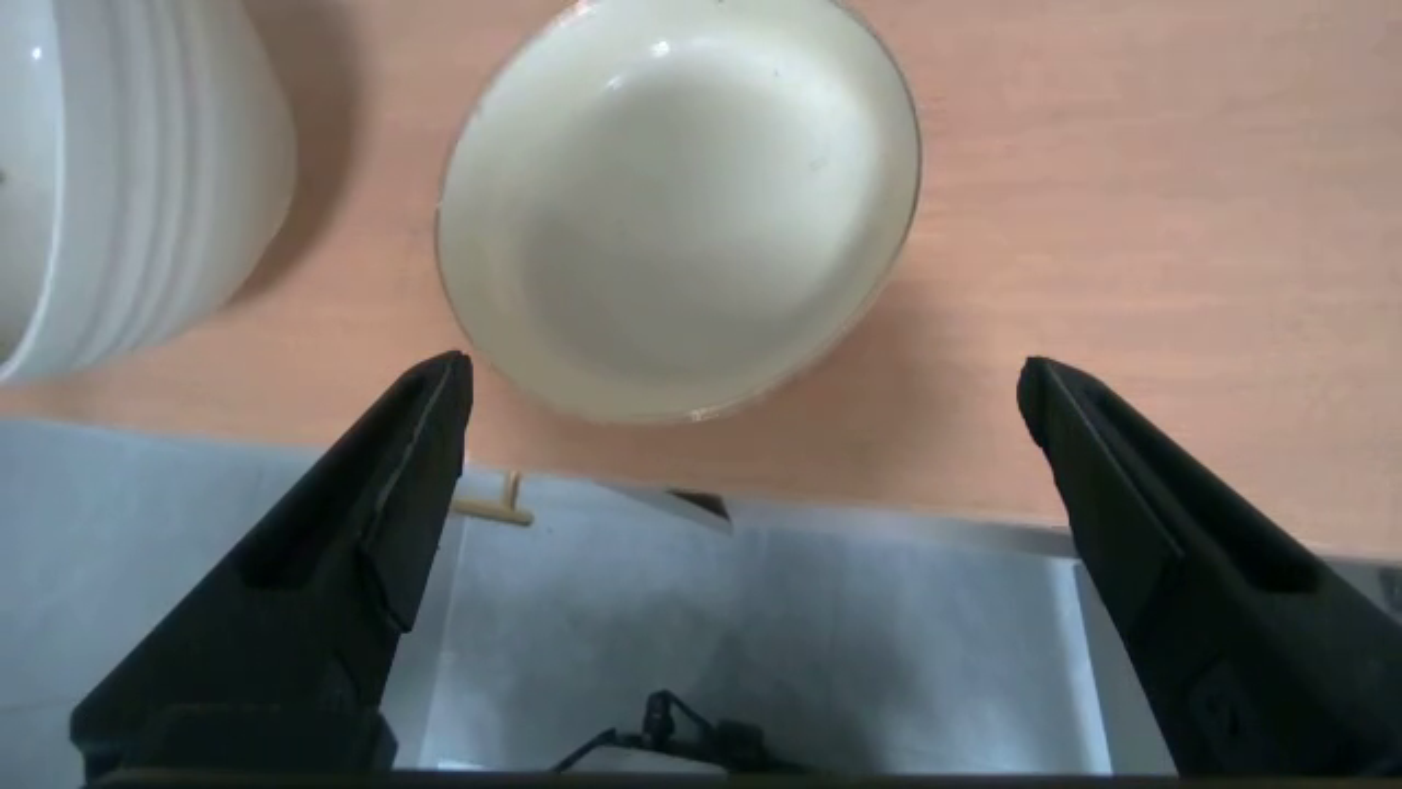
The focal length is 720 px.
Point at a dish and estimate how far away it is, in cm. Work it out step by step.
Location: (682, 209)
Edges: (437, 211), (914, 211)
Span in the image = 914 - 437 = 477 px
True span ≈ 15.7 cm
Distance from the camera = focal length · true span / span in the image = 720 · 15.7 / 477 = 23.7 cm
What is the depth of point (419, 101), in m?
0.290
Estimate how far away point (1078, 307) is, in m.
0.197
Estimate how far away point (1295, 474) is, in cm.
17.0
